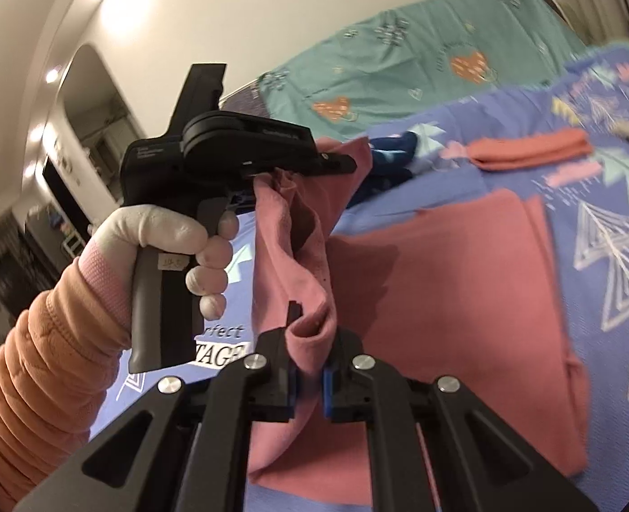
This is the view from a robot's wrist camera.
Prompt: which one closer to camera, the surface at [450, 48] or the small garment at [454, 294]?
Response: The small garment at [454, 294]

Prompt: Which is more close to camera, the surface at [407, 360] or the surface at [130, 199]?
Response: The surface at [130, 199]

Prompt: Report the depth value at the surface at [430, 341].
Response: ~0.184m

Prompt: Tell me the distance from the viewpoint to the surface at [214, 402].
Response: ~0.062m

